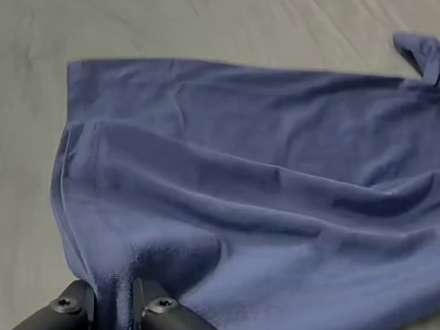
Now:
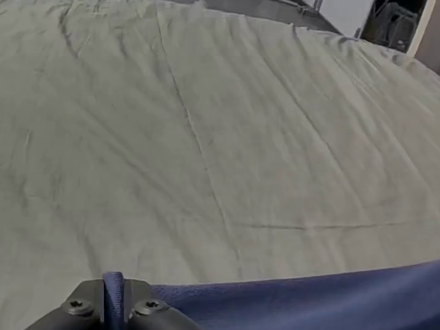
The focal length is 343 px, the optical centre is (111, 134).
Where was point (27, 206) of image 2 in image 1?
[32, 66]
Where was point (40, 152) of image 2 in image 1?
[43, 24]
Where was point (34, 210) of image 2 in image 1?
[39, 69]
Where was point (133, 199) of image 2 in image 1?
[134, 53]
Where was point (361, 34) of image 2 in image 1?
out of view
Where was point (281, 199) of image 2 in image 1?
[282, 54]
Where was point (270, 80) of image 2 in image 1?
out of view
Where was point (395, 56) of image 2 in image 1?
out of view
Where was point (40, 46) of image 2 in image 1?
out of view
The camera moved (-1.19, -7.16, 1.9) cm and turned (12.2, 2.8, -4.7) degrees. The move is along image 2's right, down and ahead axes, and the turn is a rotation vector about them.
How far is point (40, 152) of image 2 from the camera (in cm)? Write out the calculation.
Match in image 1: (43, 24)
Lens distortion: too large to triangulate
Depth by eye ≈ 37.9 cm
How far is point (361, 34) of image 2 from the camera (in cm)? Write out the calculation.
Match in image 1: out of view, so can't triangulate
Depth by eye ≈ 228.9 cm
